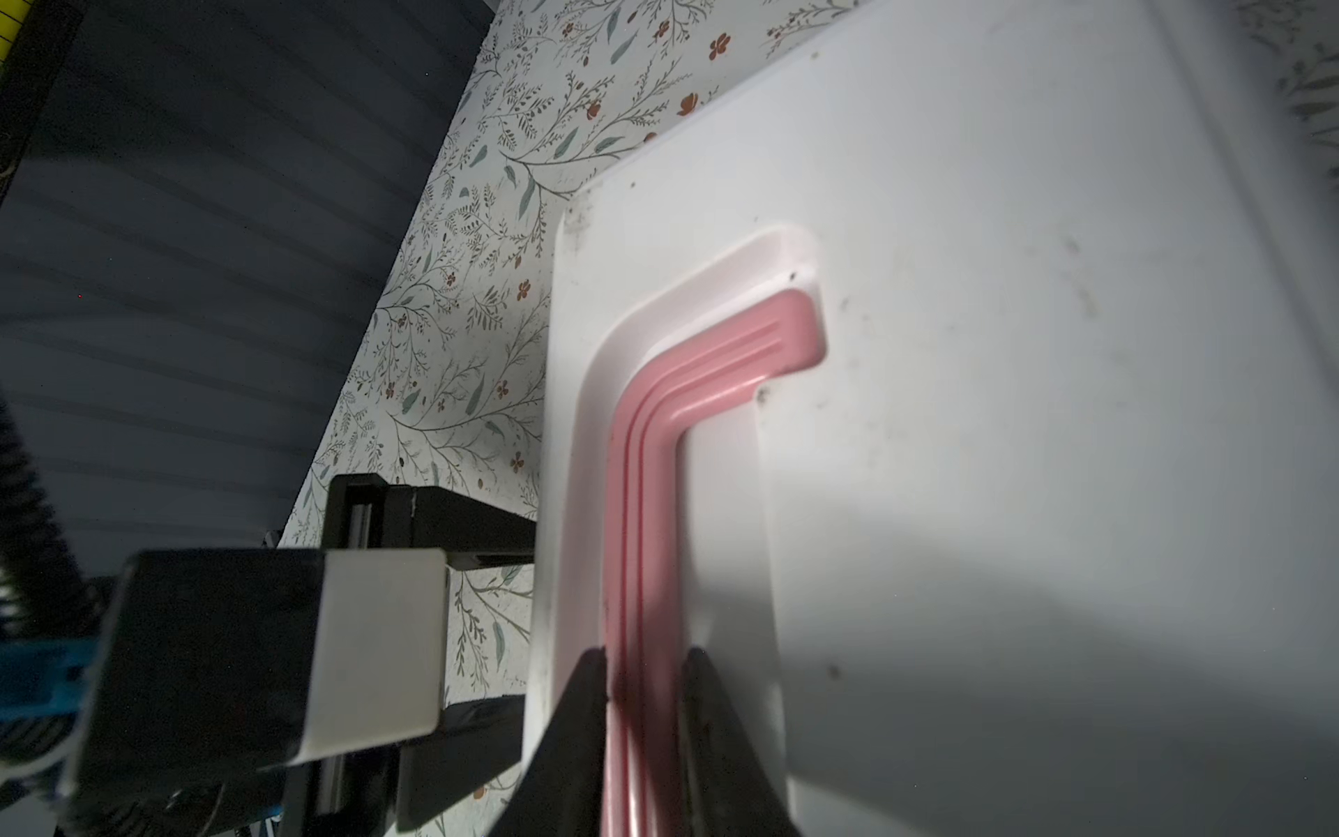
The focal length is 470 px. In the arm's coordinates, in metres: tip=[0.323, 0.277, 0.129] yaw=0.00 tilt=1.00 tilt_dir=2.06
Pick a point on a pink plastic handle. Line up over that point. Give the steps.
Pink plastic handle: pixel (724, 347)
Where the gripper would land: (640, 676)
Error right in the image ≈ 0.025 m
Error up in the image ≈ 0.060 m
Image right, in the arm's axes = (cos(yaw), sin(yaw)) = (cos(0.00), sin(0.00)) = (1.000, 0.000)
Image up, in the arm's axes = (-sin(yaw), cos(yaw)) = (0.000, 1.000)
Move = error right * image right + error up * image up = 0.025 * (1.000, 0.000) + 0.060 * (0.000, 1.000) = (0.025, 0.060) m
New position = tip + move = (0.323, 0.277) + (0.025, 0.060) = (0.348, 0.337) m
Distance to move = sqrt(0.025^2 + 0.060^2) = 0.065 m
Lined up already (within 0.02 m)? 0.065 >= 0.02, so no
